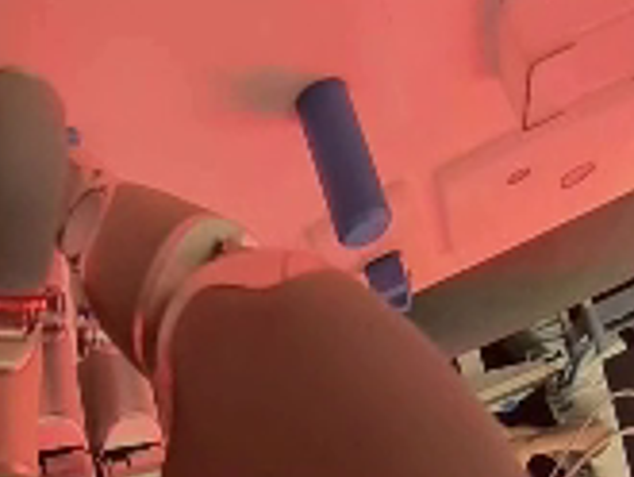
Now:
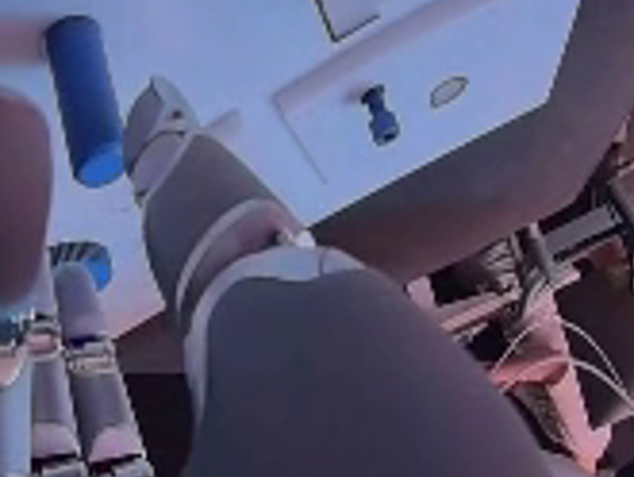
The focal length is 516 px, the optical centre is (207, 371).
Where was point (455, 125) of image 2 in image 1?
[570, 203]
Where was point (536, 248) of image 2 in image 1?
[587, 317]
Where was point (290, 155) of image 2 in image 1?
[429, 223]
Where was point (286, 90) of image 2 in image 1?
[448, 165]
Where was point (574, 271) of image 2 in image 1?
[620, 341]
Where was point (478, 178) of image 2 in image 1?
[568, 252]
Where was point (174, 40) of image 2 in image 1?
[383, 110]
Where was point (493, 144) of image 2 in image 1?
[590, 221]
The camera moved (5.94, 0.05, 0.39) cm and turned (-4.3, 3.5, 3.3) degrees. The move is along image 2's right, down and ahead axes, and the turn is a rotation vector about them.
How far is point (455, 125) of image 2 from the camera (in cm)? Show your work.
In image 1: (570, 203)
Lens distortion: too large to triangulate
Estimated depth ~ 28.5 cm
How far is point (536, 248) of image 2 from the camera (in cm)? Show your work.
In image 1: (587, 317)
Lens distortion: too large to triangulate
Estimated depth ~ 117.9 cm
